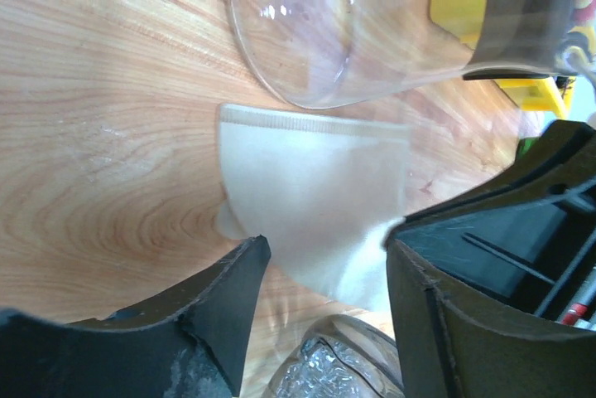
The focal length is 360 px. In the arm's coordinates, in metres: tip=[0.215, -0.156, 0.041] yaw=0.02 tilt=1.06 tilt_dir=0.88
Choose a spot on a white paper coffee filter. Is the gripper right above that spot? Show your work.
White paper coffee filter: at (313, 167)
Going straight down, the gripper lands at: (263, 229)
Error right in the image ≈ 0.036 m
Error up in the image ≈ 0.028 m
Image right, in the arm's axes = (cos(yaw), sin(yaw)) = (cos(0.02), sin(0.02)) = (1.000, 0.020)
Image up, in the arm's axes = (-sin(yaw), cos(yaw)) = (-0.020, 1.000)
Move = error right × image right + error up × image up = 0.036 × (1.000, 0.020) + 0.028 × (-0.020, 1.000) = (0.035, 0.029) m
Goal = tip + move = (0.215, -0.156) + (0.035, 0.029) = (0.250, -0.127) m
Length of the move = √(0.035² + 0.029²) = 0.045 m
Lined up (within 0.02 m)? 0.045 ≥ 0.02, so no
